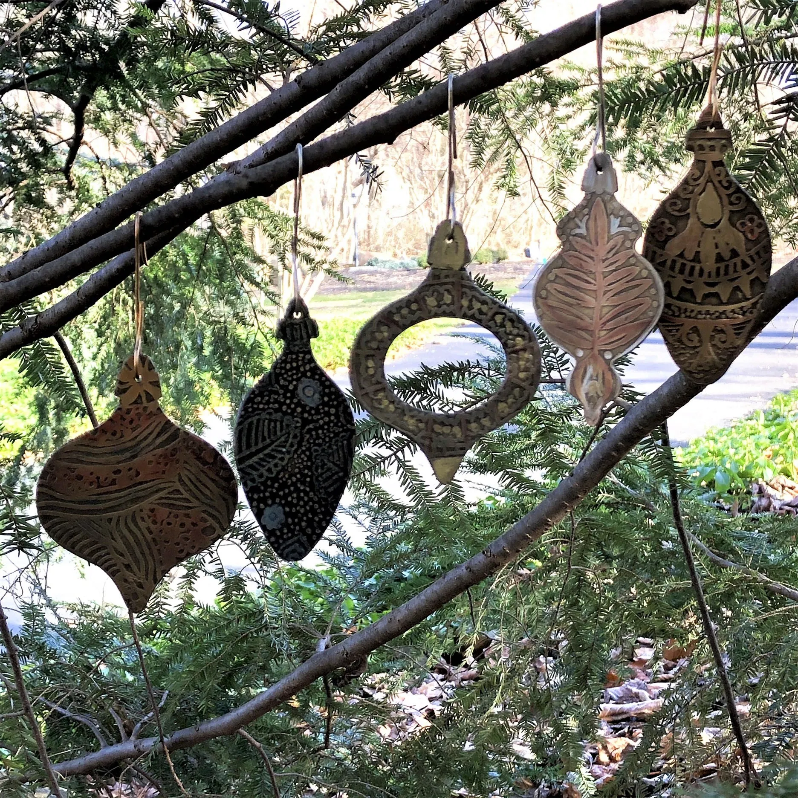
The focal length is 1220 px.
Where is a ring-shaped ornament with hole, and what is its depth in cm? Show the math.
Location: (445, 303)
Endpoints: (438, 478), (455, 222)
Apparent size = √((455 − 438)² + (478 − 222)²) = 257 px
Physical size ≈ 9.4 cm
Distance from the camera = focal length × physical size ÷ apparent size = 1220 × 9.4 ÷ 257 = 44.6 cm
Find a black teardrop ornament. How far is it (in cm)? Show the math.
Location: (293, 443)
Endpoints: (291, 558), (299, 299)
Apparent size = √((299 − 291)² + (558 − 299)²) = 259 px
Physical size ≈ 9.7 cm
Distance from the camera = focal length × physical size ÷ apparent size = 1220 × 9.7 ÷ 259 = 45.7 cm
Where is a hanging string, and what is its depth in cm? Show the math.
Location: (138, 293)
Endpoints: (137, 381), (140, 211)
Apparent size = √((140 − 137)² + (381 − 211)²) = 170 px
Physical size ≈ 6.2 cm
Distance from the camera = focal length × physical size ÷ apparent size = 1220 × 6.2 ÷ 170 = 44.5 cm
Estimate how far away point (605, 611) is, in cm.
62.3
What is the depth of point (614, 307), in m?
0.429
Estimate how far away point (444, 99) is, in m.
0.404
